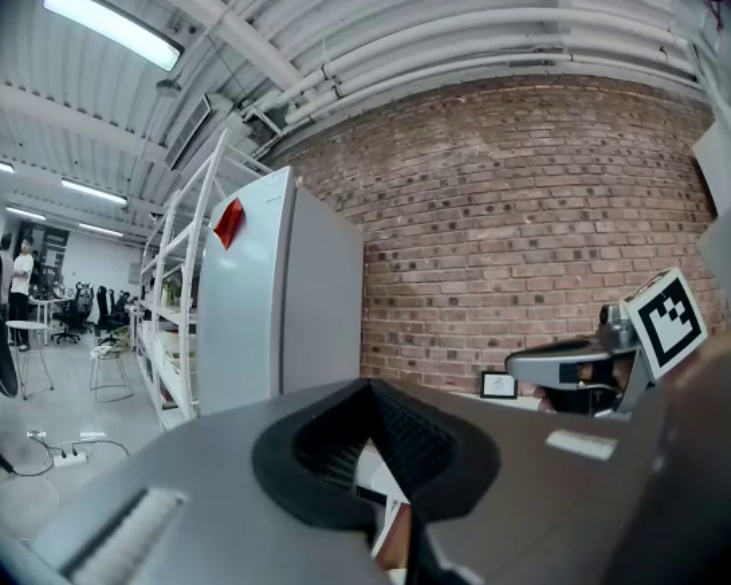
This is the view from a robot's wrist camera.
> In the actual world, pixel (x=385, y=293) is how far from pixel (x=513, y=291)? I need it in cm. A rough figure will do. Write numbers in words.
Fifty-eight centimetres
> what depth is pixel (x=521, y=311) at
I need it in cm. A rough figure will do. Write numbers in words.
Seventy-one centimetres
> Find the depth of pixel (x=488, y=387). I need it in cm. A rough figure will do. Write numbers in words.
Seventy-two centimetres
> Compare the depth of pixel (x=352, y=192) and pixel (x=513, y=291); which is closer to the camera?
Pixel (x=513, y=291)
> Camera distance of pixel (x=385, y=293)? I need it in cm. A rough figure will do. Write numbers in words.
One hundred centimetres
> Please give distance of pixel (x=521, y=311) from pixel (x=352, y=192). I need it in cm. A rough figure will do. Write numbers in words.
One hundred eleven centimetres
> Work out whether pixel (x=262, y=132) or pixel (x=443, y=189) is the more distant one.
Pixel (x=262, y=132)
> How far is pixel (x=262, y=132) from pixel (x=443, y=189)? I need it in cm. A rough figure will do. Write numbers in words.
One hundred sixty-seven centimetres
